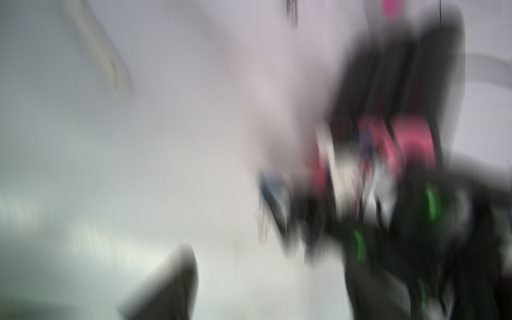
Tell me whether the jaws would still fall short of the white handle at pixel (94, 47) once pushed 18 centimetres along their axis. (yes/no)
No.
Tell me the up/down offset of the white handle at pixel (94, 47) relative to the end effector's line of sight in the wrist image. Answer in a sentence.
In the eye-in-hand camera, the up/down gap between the gripper's aim and the white handle at pixel (94, 47) is 10.0 centimetres up.
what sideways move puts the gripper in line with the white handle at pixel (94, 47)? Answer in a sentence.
To be in line with the white handle at pixel (94, 47), the fingertips should slide 14.9 centimetres to the left.
